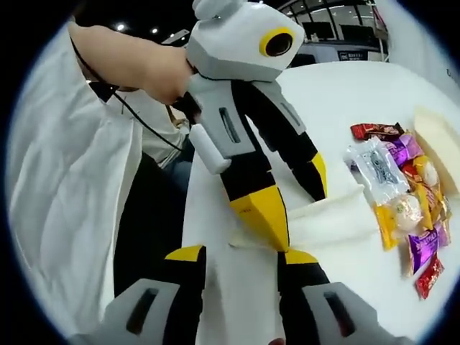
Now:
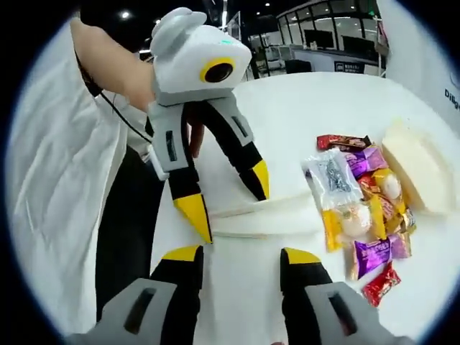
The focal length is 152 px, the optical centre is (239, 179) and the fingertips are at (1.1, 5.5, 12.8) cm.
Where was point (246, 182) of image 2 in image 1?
[300, 180]
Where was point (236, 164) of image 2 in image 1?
[287, 160]
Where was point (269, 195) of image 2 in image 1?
[327, 191]
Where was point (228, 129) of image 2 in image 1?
[280, 116]
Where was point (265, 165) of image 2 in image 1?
[321, 158]
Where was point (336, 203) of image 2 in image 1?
[388, 197]
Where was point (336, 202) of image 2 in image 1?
[387, 195]
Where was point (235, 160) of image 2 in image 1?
[286, 154]
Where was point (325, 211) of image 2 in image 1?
[378, 207]
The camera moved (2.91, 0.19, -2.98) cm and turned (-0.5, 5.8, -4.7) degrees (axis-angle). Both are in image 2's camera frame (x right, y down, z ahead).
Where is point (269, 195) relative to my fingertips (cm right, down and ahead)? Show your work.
In image 1: (327, 191)
Lens distortion: too large to triangulate
Depth by eye ~ 17.9 cm
Right of the camera = (x - centre x) * depth / focal length = (269 - 239) * 17.9 / 152 = 3.5 cm
Down from the camera = (y - centre y) * depth / focal length = (195 - 179) * 17.9 / 152 = 1.9 cm
Offset = (right, down, depth) - fingertips = (3.5, 1.9, 17.9) - (1.1, 5.5, 12.8) = (2.4, -3.6, 5.1) cm
Between the fingers? no
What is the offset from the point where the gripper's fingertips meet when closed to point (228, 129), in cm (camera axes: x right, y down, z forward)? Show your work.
In image 1: (280, 116)
Lens distortion: too large to triangulate
Depth by eye ~ 15.0 cm
Right of the camera ~ -1.1 cm
Down from the camera ~ -5.2 cm
Offset = (right, down, depth) - fingertips = (-1.1, -5.2, 15.0) - (1.1, 5.5, 12.8) = (-2.2, -10.7, 2.2) cm
Between the fingers? no
